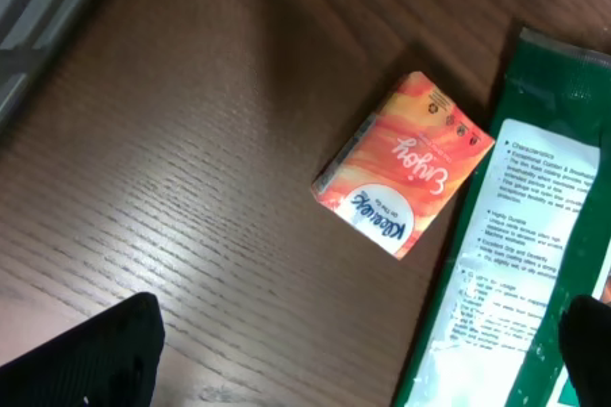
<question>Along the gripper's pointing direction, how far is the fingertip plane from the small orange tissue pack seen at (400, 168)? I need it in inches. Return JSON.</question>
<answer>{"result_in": 4.3}</answer>
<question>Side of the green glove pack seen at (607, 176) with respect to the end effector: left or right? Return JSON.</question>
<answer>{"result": "right"}</answer>
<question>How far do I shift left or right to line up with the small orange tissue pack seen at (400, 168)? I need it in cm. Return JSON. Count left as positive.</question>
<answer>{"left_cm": -2.1}</answer>
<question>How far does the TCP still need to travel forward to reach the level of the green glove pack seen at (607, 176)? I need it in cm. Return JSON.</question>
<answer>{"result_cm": 12.3}</answer>
